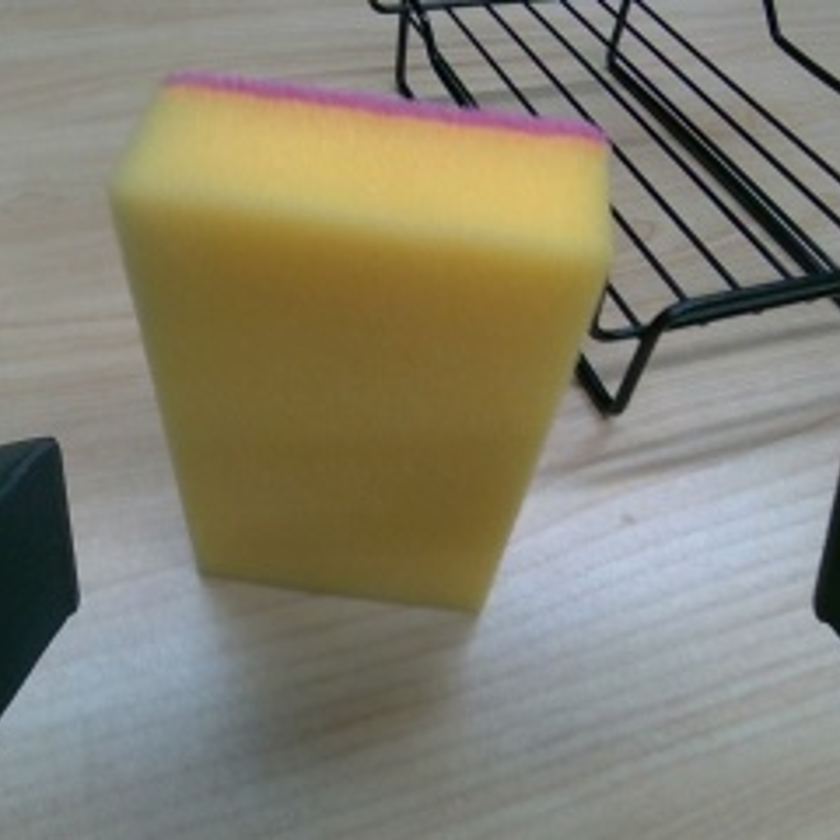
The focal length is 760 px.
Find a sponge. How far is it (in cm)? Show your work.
Pixel: (369, 330)
Endpoints: (137, 314), (563, 375)
Apparent size = √((563 - 137)² + (375 - 314)²) = 430 px
Physical size ≈ 6.7 cm
Depth = focal length · physical size / apparent size = 760 · 6.7 / 430 = 11.8 cm
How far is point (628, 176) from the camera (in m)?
0.302
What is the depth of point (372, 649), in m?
0.175
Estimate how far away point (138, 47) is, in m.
0.338
